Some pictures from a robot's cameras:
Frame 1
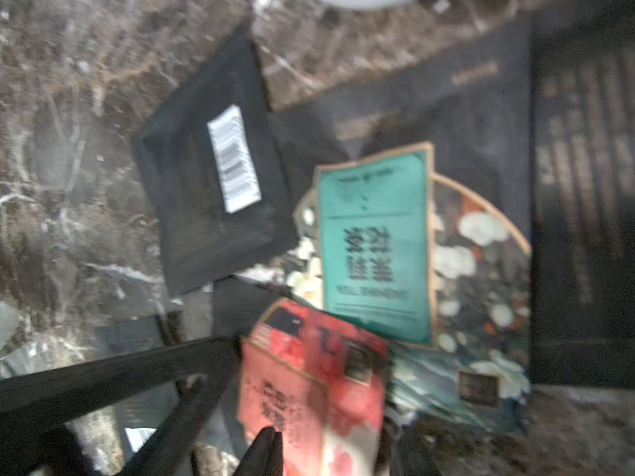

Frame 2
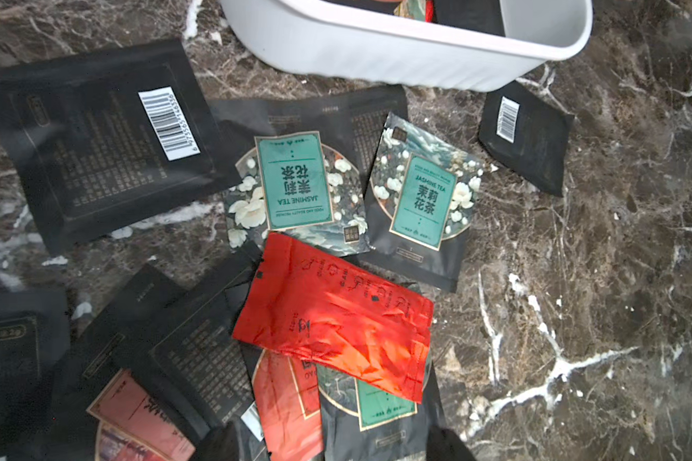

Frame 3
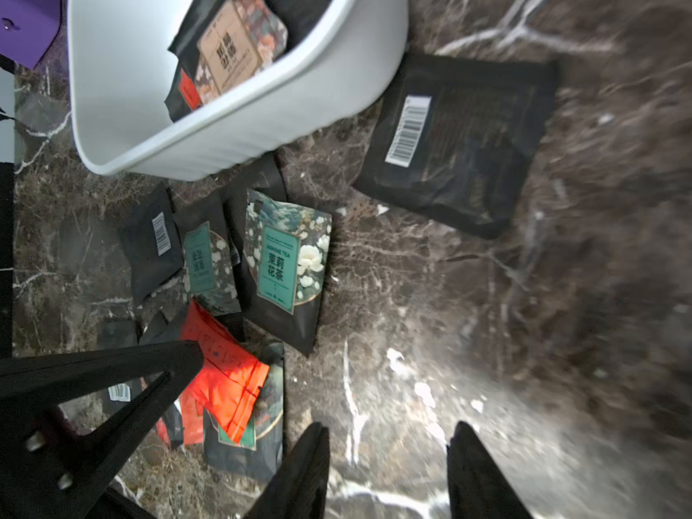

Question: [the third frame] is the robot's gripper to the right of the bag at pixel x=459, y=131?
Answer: No.

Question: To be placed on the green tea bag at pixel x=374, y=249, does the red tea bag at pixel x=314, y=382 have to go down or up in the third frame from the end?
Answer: Up.

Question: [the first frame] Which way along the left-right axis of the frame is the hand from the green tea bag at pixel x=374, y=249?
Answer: Left.

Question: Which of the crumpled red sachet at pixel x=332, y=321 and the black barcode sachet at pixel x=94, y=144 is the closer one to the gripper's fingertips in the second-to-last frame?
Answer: The crumpled red sachet.

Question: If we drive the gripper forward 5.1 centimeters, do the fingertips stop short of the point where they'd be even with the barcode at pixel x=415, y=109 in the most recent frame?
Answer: Yes.

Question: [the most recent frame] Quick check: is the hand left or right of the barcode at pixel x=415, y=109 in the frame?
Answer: Left.

